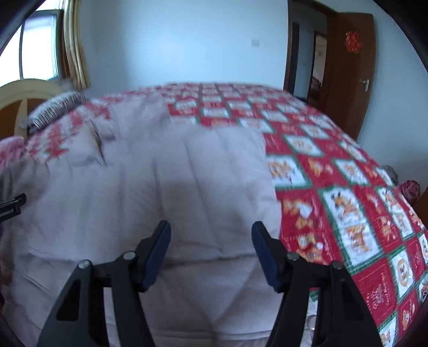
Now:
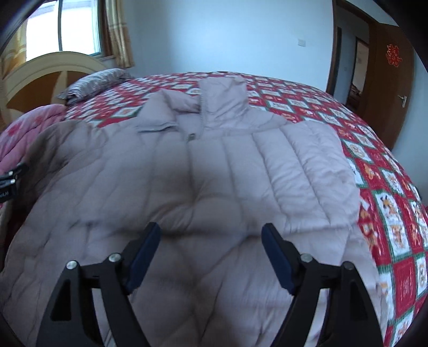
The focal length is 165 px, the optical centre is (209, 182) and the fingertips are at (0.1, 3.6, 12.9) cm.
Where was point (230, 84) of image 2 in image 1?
[142, 106]
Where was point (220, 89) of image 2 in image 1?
[131, 113]
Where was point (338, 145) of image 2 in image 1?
[254, 148]
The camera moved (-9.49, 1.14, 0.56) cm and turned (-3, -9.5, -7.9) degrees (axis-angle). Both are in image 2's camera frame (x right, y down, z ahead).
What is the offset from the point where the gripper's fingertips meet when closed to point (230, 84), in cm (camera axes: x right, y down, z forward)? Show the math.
Same point in image 1: (142, 106)
Lens distortion: too large to triangulate
Estimated depth ≈ 26.4 cm
Right of the camera ≈ 3.9 cm
Down from the camera ≈ -18.2 cm
Offset = (right, down, depth) - fingertips = (3.9, -18.2, 26.4) - (0.1, 3.6, 12.9) = (3.8, -21.8, 13.5) cm
Is that point where the fingertips would close? no
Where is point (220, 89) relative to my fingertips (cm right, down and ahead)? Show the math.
Same point in image 1: (131, 113)
Lens distortion: too large to triangulate
Estimated depth ≈ 25.8 cm
Right of the camera ≈ 1.9 cm
Down from the camera ≈ -16.5 cm
Offset = (right, down, depth) - fingertips = (1.9, -16.5, 25.8) - (0.1, 3.6, 12.9) = (1.8, -20.1, 12.9) cm
Is that point where the fingertips would close? no
